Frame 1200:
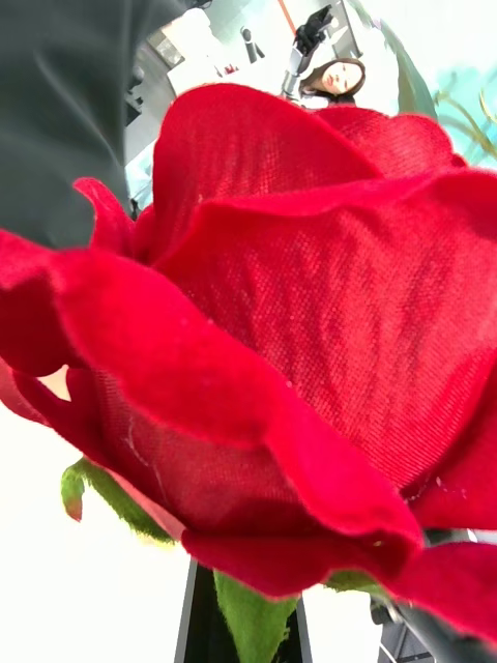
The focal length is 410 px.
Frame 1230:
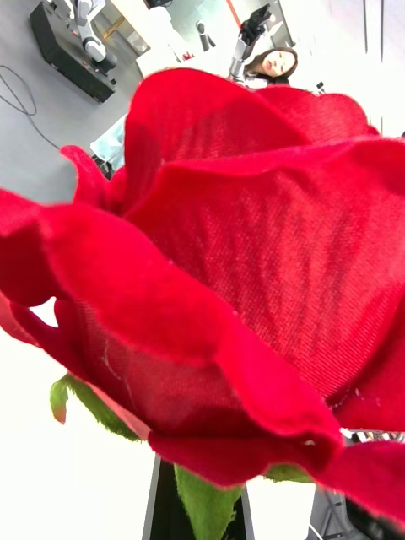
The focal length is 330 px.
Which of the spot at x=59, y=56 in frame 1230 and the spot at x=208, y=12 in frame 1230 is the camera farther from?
spot at x=208, y=12 in frame 1230
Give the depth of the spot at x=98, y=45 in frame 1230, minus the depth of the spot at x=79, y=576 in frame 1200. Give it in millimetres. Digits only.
2646
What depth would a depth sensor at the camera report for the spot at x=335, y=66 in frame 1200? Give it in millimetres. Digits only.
2053
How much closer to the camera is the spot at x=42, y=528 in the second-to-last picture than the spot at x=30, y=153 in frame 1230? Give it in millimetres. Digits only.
1546
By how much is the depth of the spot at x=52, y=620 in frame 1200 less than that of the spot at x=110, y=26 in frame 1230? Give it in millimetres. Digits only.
3928
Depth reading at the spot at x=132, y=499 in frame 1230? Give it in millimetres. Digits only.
448
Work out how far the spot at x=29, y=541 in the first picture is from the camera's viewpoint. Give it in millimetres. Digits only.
373
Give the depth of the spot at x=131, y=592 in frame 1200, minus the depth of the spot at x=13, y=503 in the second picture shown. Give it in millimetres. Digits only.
98
